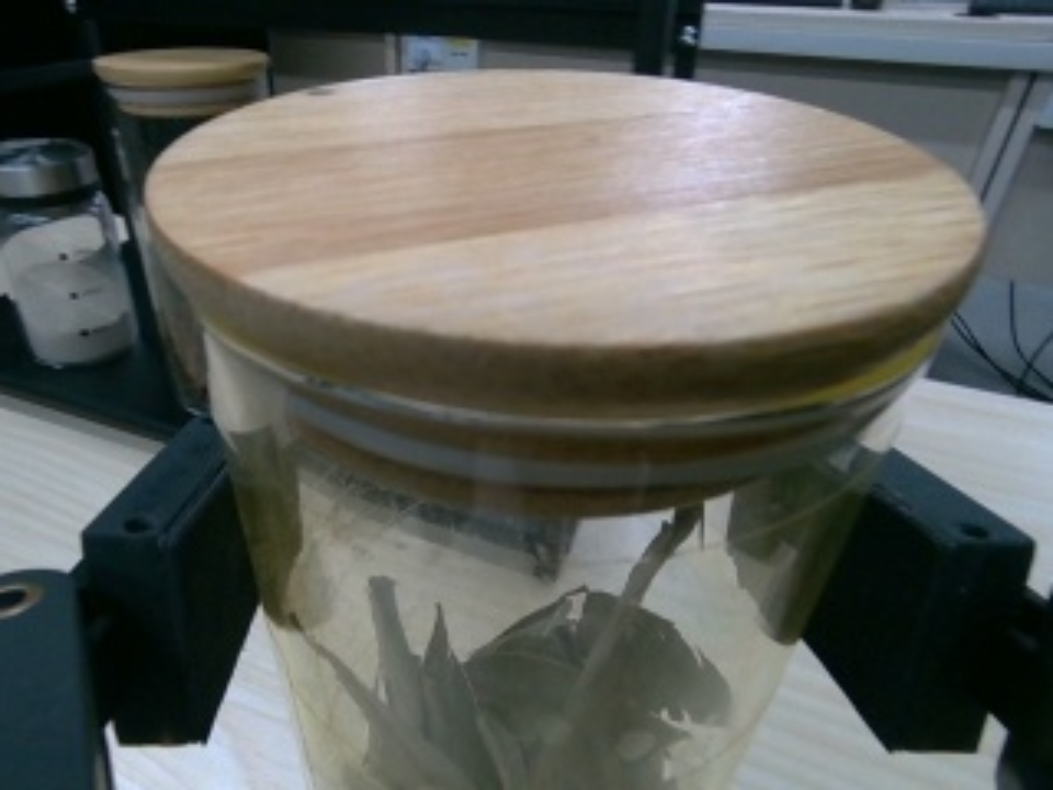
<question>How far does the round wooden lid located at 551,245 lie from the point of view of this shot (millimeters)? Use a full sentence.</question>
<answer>The round wooden lid located at 551,245 appears at a camera distance of 52 millimeters.</answer>
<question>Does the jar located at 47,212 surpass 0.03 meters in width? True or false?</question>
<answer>true</answer>
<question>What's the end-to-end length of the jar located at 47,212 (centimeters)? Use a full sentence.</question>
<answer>At full length, the jar located at 47,212 measures close to 11.3 centimeters.</answer>
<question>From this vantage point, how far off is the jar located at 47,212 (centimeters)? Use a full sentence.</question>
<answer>Seen from the camera, the jar located at 47,212 lies at a depth of 34.2 centimeters.</answer>
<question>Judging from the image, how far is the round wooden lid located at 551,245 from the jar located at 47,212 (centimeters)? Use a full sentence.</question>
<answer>Measured in 3D, the distance from the round wooden lid located at 551,245 to the jar located at 47,212 is 36.0 centimeters.</answer>
